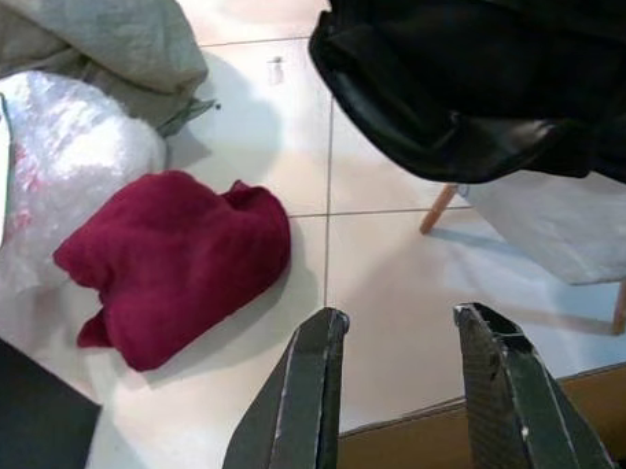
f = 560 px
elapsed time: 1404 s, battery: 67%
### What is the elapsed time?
The elapsed time is 1404 s.

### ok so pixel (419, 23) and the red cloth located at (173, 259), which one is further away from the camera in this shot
red cloth located at (173, 259)

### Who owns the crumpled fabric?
The photo can't show who owns it, so I can't tell.

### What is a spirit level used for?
A spirit level is used to check whether a surface is perfectly horizontal or vertical.

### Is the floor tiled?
Yes, the floor is covered in pale tiles.

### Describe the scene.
The camera looks down at a pale tiled floor, with two dark gripper fingers at the bottom edge. A crumpled dark red cloth lies on the left near some clear plastic and a greyish-green fabric. A black item hangs into view at the top right, and there is a brown cardboard-like edge at the bottom.

